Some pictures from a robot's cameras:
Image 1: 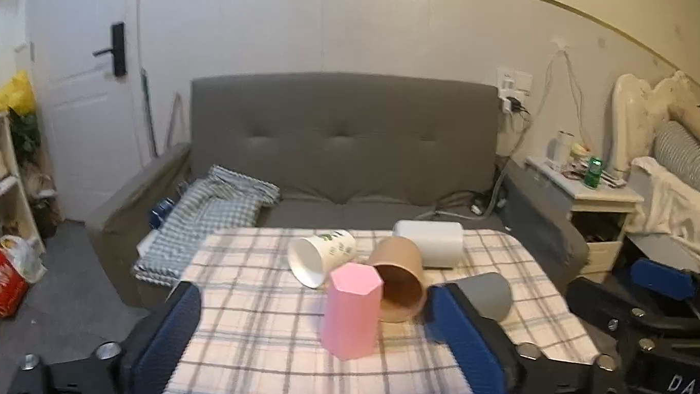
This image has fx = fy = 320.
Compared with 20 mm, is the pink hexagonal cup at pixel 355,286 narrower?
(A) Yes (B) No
(B)
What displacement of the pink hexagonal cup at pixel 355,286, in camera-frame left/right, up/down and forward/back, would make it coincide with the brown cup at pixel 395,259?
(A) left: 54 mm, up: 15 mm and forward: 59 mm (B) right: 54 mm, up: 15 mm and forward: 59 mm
(B)
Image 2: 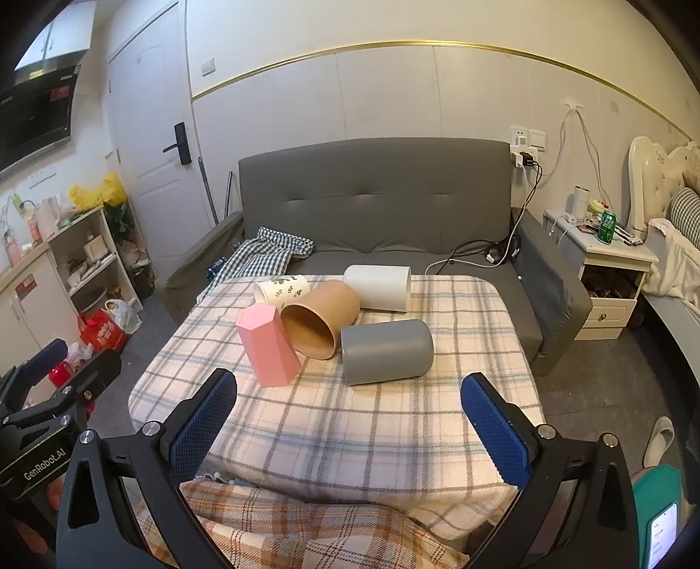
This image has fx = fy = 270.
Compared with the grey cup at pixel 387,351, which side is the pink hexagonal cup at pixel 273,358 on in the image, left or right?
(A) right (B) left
(B)
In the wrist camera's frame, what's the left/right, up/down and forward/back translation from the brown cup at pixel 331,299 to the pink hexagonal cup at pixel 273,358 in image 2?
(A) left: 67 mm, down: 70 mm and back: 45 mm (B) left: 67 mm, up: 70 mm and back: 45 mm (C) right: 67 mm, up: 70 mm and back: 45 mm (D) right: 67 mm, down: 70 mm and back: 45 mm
(A)
